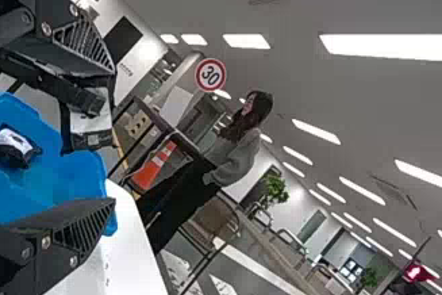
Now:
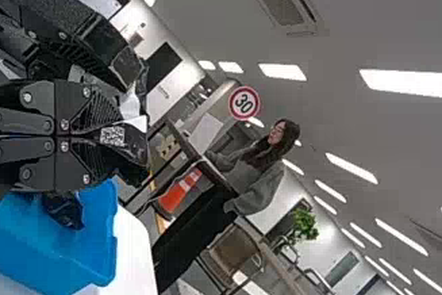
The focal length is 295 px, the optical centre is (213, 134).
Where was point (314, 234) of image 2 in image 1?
[285, 197]
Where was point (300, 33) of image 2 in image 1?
[261, 0]
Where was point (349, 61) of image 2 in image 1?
[310, 27]
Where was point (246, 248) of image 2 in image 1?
[222, 215]
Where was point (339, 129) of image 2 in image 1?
[304, 95]
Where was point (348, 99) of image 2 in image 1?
[310, 65]
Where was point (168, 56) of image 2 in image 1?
[127, 31]
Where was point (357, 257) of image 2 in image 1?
[324, 214]
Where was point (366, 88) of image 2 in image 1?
[327, 53]
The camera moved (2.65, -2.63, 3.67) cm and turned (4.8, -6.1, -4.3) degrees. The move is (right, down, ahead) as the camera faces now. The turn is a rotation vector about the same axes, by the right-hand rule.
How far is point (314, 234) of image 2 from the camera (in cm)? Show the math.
Match in image 1: (285, 197)
Lens distortion: small
With the camera's turn undone = (285, 197) rotated by (-4.8, 6.1, 4.3) degrees = (315, 233)
Parallax in x = 315 - 314 = 1 px, too small to triangulate
Depth: about 677.5 cm
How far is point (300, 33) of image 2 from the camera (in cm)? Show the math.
Match in image 1: (261, 0)
Lens distortion: small
With the camera's turn undone = (261, 0) rotated by (-4.8, 6.1, 4.3) degrees = (301, 31)
Parallax in y = 31 - 33 = -2 px, too small to triangulate
Depth: about 320.7 cm
